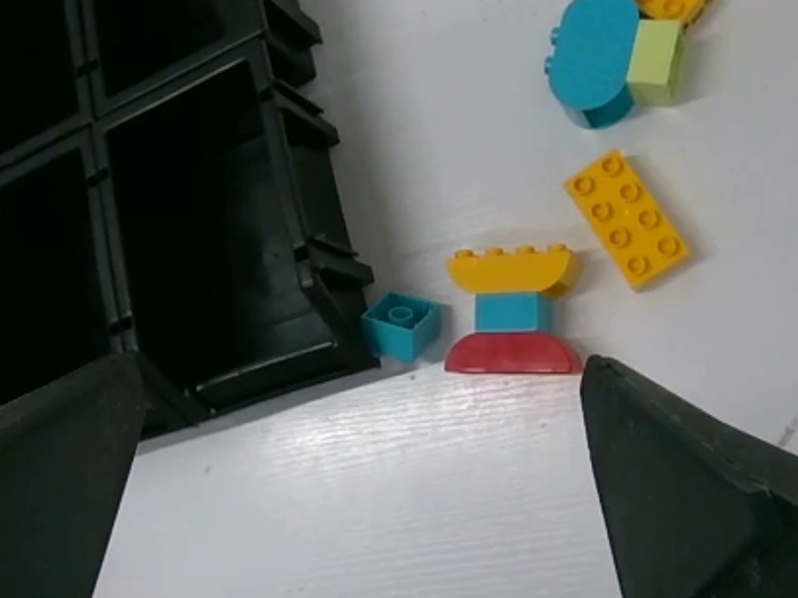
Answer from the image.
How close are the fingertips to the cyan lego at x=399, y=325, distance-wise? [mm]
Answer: approx. 255mm
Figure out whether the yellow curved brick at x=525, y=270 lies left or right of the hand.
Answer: right
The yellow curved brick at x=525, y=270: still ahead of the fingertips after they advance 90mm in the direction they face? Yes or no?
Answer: yes
